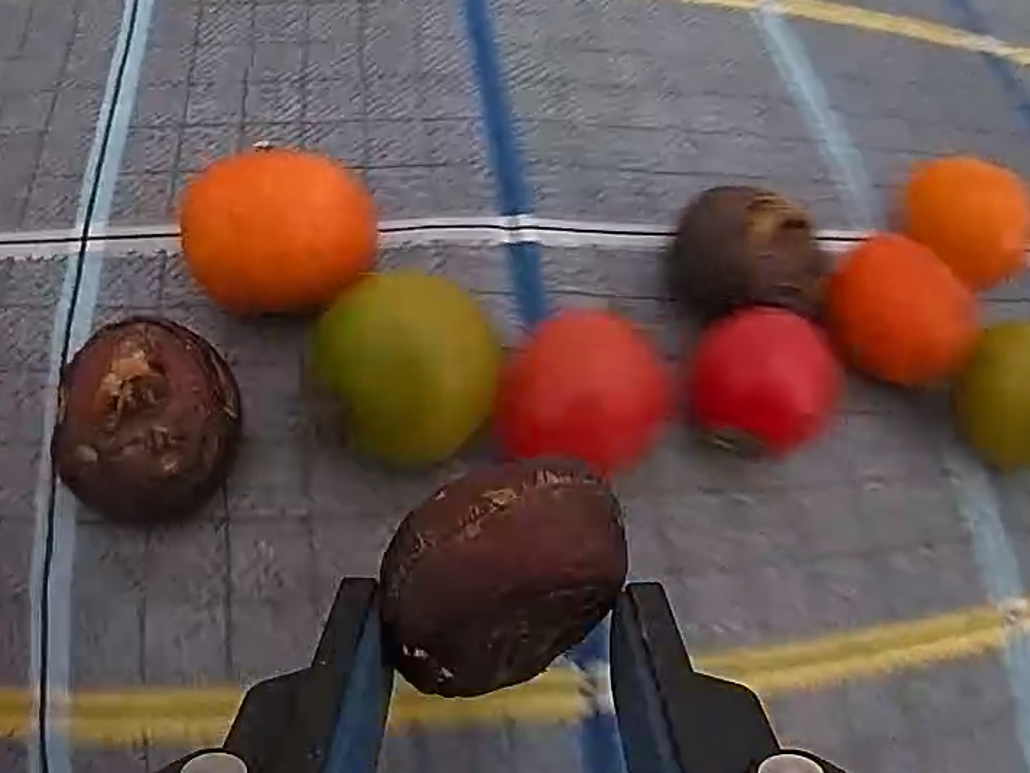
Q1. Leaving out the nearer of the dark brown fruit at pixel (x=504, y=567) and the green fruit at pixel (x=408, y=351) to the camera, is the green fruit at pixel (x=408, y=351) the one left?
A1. Yes

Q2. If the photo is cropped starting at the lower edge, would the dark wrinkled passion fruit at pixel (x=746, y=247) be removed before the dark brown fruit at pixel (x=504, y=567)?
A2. No

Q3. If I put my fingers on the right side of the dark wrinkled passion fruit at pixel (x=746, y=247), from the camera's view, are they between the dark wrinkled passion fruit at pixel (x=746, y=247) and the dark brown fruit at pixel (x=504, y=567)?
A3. No

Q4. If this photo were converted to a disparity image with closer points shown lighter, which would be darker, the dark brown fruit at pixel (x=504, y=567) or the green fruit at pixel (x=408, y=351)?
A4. The green fruit

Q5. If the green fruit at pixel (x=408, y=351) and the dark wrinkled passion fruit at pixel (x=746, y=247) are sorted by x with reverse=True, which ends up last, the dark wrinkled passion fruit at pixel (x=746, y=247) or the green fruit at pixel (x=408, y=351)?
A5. The green fruit

